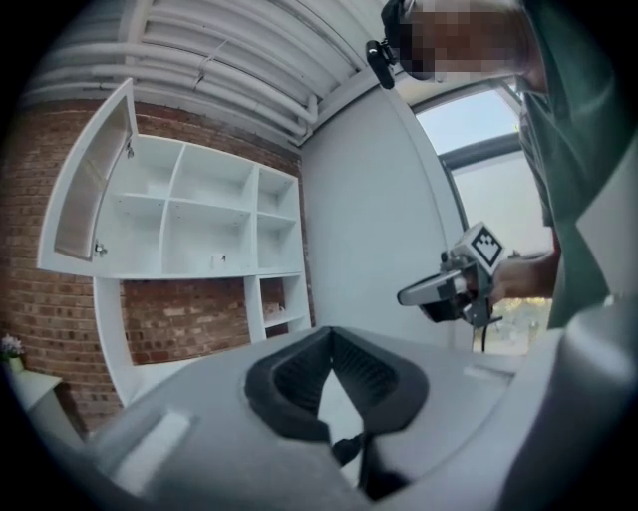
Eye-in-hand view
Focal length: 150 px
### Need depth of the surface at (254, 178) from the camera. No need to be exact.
I'd estimate 76 cm.

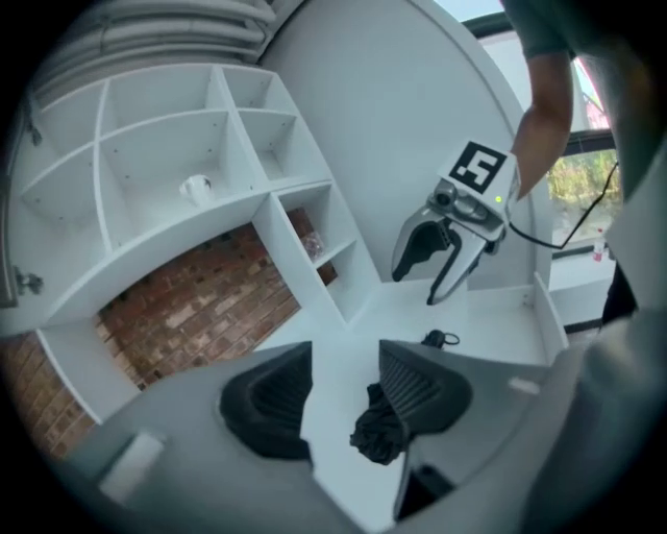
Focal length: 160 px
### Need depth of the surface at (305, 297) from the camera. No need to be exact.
I'd estimate 59 cm.

